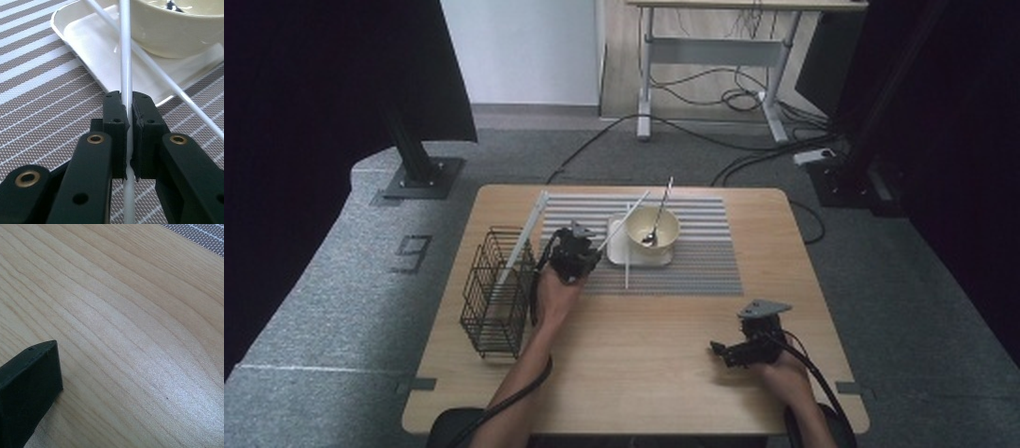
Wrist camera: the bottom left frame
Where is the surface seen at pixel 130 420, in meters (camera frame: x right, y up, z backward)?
(0.008, -0.037, -0.089)

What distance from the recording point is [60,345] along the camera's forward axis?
0.362ft

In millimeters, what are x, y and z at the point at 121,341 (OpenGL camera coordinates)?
(5, -3, -106)

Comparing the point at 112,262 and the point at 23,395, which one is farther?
the point at 112,262

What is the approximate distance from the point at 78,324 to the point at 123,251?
6.0cm

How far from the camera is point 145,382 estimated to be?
3.75 inches

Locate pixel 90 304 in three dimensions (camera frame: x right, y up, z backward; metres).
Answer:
(-0.012, 0.018, -0.119)

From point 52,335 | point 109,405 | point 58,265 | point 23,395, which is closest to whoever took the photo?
point 23,395

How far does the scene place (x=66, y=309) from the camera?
0.393 ft

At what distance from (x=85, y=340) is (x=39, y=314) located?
32 millimetres

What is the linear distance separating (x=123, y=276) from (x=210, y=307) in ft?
0.18

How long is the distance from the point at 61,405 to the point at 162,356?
0.05 metres

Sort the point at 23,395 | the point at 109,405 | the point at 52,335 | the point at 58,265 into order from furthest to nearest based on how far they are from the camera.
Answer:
the point at 58,265 → the point at 52,335 → the point at 109,405 → the point at 23,395

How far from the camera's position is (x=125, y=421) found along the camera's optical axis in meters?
0.09

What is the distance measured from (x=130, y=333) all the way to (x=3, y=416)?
6.7 cm

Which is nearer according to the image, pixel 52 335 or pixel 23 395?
pixel 23 395

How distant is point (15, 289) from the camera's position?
0.13m

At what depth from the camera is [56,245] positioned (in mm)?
145

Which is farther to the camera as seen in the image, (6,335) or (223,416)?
(6,335)

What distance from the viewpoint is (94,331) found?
0.365 ft

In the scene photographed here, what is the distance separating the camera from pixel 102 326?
0.367 ft

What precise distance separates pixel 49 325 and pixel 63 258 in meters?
0.05

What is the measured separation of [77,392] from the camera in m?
0.10
